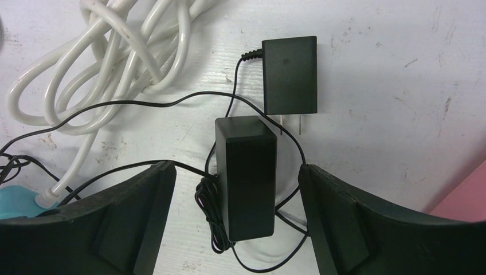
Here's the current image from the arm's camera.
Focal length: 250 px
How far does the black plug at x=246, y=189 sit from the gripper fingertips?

About 1.4 cm

